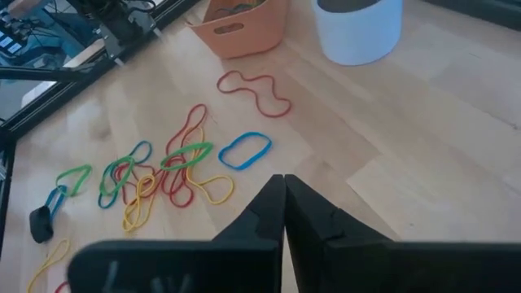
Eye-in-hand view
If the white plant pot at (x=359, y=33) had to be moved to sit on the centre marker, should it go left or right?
left

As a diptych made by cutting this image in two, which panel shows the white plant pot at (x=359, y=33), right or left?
right

